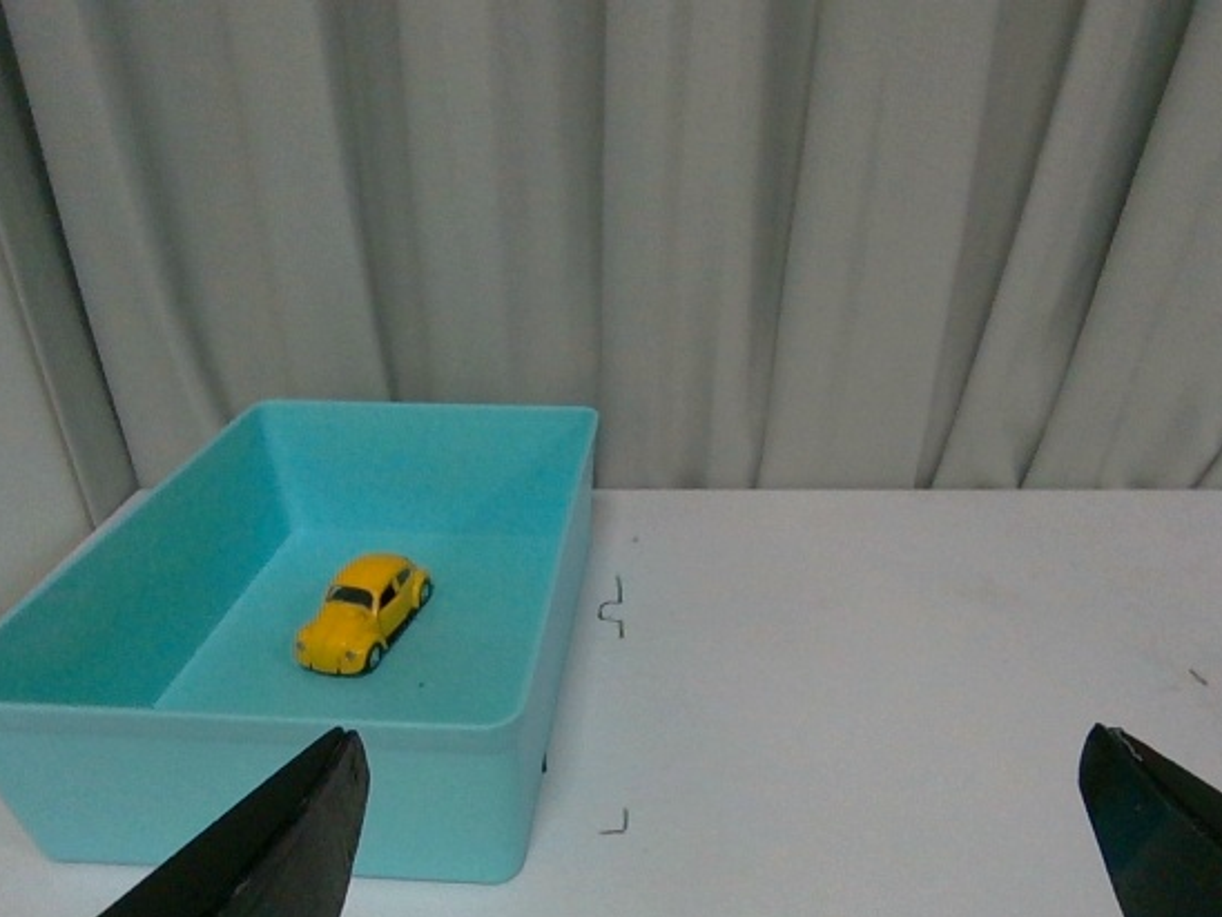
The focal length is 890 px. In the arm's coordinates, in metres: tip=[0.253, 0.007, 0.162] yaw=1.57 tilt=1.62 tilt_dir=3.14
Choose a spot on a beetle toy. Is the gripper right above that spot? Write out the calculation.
Beetle toy: at (362, 612)
Spot straight below the gripper: below the image
Error right in the image ≈ -0.152 m
Error up in the image ≈ 0.344 m
Image right, in the arm's axes = (cos(yaw), sin(yaw)) = (cos(1.57), sin(1.57)) = (0.001, 1.000)
Image up, in the arm's axes = (-sin(yaw), cos(yaw)) = (-1.000, 0.001)
Move = error right × image right + error up × image up = -0.152 × (0.001, 1.000) + 0.344 × (-1.000, 0.001) = (-0.344, -0.152) m
Goal = tip + move = (0.253, 0.007) + (-0.344, -0.152) = (-0.091, -0.145) m
Length of the move = √((-0.344)² + (-0.152)²) = 0.376 m
Lined up (within 0.02 m)? 0.376 ≥ 0.02, so no
